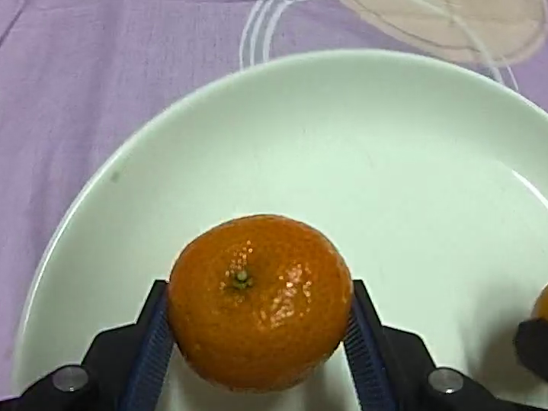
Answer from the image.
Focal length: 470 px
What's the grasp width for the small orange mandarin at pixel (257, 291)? 4.2 centimeters
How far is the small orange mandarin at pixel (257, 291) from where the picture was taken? 9.8 centimeters
